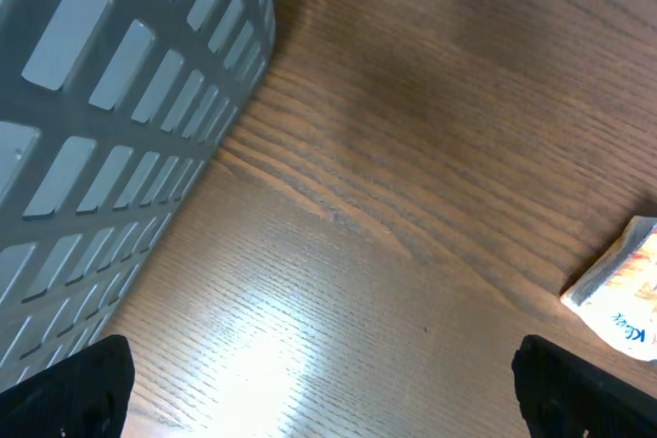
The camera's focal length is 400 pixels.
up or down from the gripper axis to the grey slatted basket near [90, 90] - up
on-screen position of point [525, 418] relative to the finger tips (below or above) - below
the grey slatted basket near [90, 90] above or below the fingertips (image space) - above
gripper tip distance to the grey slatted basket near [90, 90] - 100 millimeters
